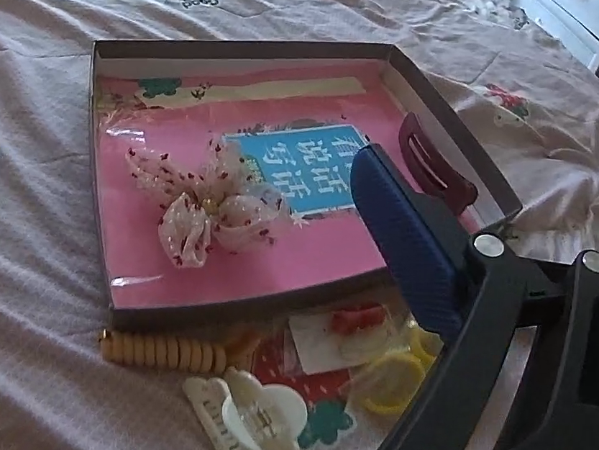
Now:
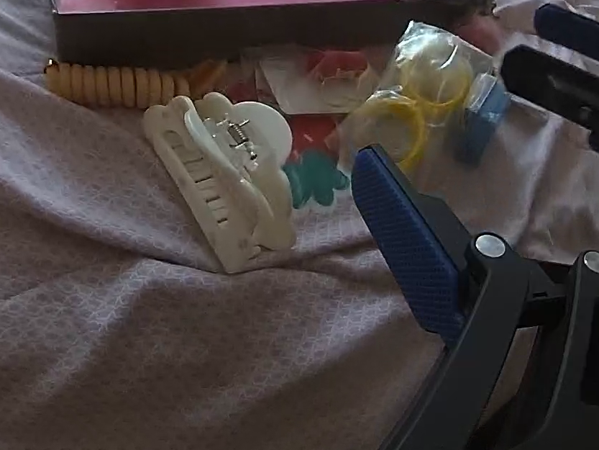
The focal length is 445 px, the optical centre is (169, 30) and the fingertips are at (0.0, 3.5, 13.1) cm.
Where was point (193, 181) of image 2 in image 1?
[224, 441]
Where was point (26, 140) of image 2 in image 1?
[84, 399]
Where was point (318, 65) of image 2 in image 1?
[340, 328]
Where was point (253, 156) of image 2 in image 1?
[274, 434]
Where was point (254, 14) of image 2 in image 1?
[289, 296]
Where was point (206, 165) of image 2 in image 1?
[235, 434]
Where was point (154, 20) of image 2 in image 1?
[200, 310]
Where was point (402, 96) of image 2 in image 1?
[410, 355]
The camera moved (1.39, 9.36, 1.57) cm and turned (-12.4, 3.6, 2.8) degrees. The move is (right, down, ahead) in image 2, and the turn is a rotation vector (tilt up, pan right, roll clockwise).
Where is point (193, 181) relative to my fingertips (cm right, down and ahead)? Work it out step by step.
Same point in image 1: (224, 441)
Lens distortion: too large to triangulate
Estimated depth ~ 15.3 cm
Right of the camera ~ 0.9 cm
Down from the camera ~ 5.4 cm
Offset = (right, down, depth) - fingertips = (0.9, 5.4, 15.3) - (0.0, 3.5, 13.1) = (0.9, 1.9, 2.2) cm
Between the fingers? no
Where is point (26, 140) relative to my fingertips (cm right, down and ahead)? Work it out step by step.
Same point in image 1: (84, 399)
Lens distortion: too large to triangulate
Estimated depth ~ 16.4 cm
Right of the camera ~ -5.6 cm
Down from the camera ~ 4.3 cm
Offset = (right, down, depth) - fingertips = (-5.6, 4.3, 16.4) - (0.0, 3.5, 13.1) = (-5.6, 0.8, 3.3) cm
Between the fingers? no
